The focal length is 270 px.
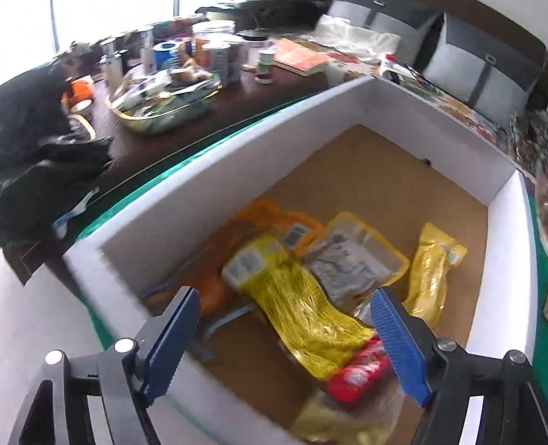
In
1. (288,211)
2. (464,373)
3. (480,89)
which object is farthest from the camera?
(480,89)

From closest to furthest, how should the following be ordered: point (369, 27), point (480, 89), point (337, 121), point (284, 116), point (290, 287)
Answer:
point (290, 287)
point (284, 116)
point (337, 121)
point (480, 89)
point (369, 27)

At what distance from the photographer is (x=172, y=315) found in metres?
0.088

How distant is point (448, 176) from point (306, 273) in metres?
0.341

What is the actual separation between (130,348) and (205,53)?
2.172 feet

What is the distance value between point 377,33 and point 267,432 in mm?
1448

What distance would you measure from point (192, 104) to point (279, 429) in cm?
53.0

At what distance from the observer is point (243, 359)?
0.195 meters

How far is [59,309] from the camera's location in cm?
60.2

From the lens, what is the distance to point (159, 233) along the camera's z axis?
18.7 cm

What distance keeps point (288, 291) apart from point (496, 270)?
0.260 meters

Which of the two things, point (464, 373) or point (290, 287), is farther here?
point (290, 287)

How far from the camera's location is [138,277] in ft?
0.626

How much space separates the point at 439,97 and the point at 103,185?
120.9 centimetres

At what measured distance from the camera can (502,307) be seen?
0.188 metres

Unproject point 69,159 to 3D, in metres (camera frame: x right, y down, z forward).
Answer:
(-0.281, -0.084, 0.285)

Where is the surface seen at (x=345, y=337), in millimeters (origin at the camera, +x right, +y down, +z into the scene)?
(50, 81, 175)

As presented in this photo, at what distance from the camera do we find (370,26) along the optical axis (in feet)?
3.354

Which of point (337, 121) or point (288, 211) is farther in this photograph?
point (337, 121)

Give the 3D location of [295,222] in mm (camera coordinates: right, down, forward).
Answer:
(22, 0, 276)

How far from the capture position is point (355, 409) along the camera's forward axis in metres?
0.141

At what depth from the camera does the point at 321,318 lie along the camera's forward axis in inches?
7.53

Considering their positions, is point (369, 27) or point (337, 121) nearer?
point (337, 121)
